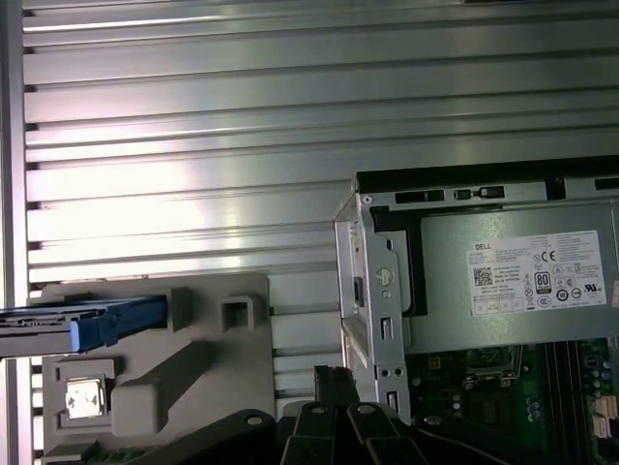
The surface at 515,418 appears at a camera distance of 35.0 cm.
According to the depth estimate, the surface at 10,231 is 37.5 cm from the camera.
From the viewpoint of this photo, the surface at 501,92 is 38.7 cm away.
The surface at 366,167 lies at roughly 38.1 cm from the camera.
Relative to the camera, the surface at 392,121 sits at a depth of 38.4 cm.
